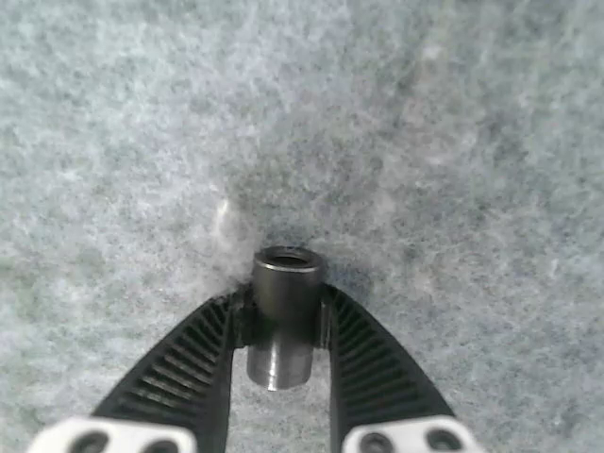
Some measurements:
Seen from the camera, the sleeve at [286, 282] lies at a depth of 10.5 centimetres.
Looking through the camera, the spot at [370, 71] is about 10.2 centimetres away.
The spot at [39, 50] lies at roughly 10.2 centimetres from the camera.
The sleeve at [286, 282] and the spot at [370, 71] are 5.5 centimetres apart.
